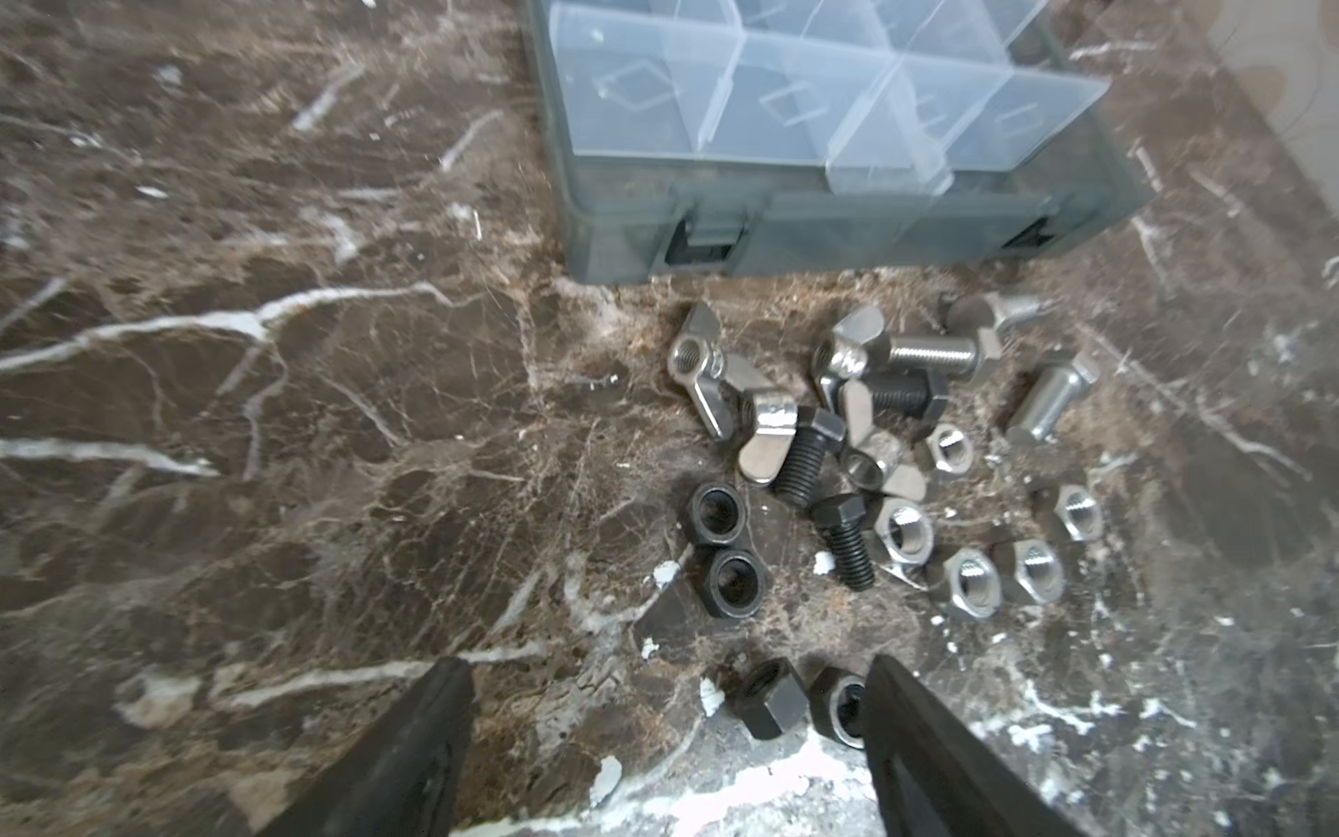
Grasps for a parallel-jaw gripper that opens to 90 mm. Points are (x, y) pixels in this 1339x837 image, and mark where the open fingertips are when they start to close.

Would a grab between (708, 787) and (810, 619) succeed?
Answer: Yes

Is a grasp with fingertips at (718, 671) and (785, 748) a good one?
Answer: Yes

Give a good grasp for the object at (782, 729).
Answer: [[729, 646], [794, 746]]

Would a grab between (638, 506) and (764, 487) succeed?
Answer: No

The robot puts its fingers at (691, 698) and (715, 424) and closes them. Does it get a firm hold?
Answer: No

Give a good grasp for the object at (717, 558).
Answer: [[661, 568], [769, 535]]

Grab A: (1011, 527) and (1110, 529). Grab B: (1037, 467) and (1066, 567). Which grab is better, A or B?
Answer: B

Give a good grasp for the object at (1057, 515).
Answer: [[1039, 463], [1079, 569]]

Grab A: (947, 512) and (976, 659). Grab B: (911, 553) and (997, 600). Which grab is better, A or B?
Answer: A

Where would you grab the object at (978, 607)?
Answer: [[939, 519], [968, 651]]

